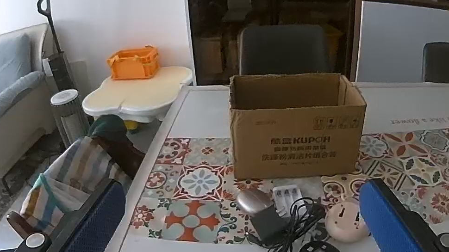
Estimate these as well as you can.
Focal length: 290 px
The real-world width of the open cardboard box at pixel (296, 136) is close to 22.7 centimetres.
The estimated distance from the grey mouse at pixel (255, 200) to the white battery charger at pixel (286, 194) is 6.5 centimetres.
